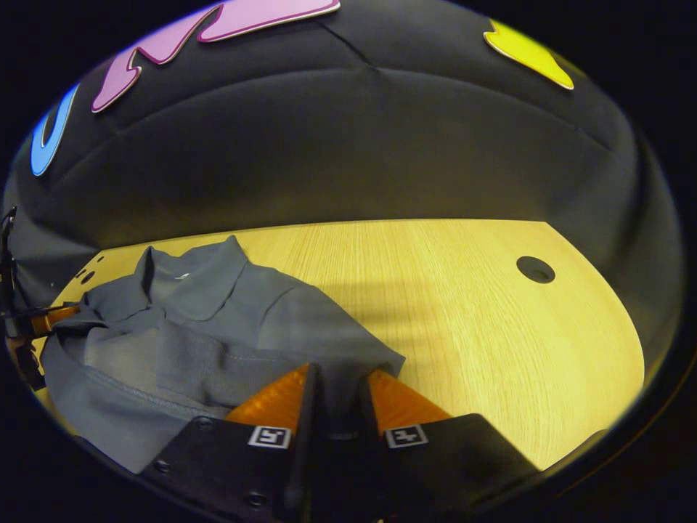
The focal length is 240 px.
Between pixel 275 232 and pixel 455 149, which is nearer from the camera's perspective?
pixel 455 149

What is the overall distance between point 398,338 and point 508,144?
0.300 meters

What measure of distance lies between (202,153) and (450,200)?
0.334 meters

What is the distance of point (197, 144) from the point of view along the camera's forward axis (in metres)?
0.207

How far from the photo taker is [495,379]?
0.376 ft

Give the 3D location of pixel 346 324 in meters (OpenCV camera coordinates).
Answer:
(-0.001, 0.053, 0.169)

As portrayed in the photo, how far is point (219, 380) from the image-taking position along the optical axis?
12.7 centimetres

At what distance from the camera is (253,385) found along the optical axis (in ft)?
0.416

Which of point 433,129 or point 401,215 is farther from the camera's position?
point 401,215

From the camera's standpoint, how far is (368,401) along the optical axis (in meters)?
0.089

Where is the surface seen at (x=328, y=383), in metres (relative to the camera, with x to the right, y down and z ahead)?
(-0.011, 0.083, 0.121)

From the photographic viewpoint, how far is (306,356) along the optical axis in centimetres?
14.7

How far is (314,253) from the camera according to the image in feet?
0.849

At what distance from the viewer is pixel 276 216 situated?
31.3cm

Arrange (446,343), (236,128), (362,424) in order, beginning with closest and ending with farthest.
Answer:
1. (362,424)
2. (446,343)
3. (236,128)

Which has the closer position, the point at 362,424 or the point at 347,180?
the point at 362,424

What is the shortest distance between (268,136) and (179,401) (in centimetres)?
29.7

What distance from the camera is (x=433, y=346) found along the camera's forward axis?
0.484ft

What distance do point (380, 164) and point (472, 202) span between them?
0.149 m

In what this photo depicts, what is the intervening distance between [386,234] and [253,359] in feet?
0.704

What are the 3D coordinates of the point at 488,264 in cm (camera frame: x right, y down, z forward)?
(15.1, 0.2, 21.9)

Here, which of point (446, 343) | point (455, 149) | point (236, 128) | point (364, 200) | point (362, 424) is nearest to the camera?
point (362, 424)

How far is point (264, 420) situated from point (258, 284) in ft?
0.534
